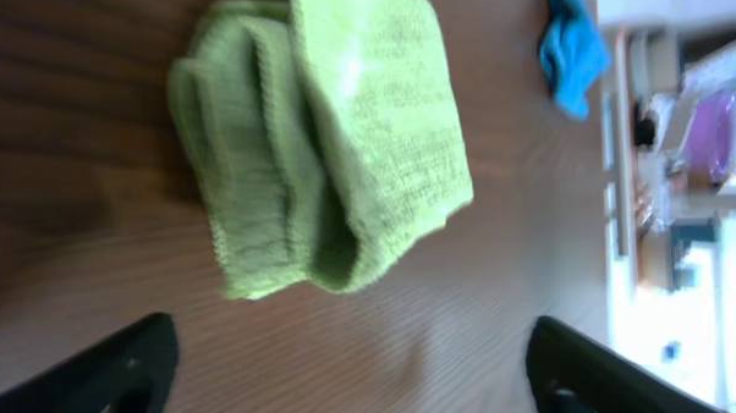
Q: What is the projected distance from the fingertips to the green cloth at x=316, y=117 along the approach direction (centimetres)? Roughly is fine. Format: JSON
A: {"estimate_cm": 5}
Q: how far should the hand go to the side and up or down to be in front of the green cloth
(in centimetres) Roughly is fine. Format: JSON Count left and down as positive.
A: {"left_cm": 1, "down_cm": -4}
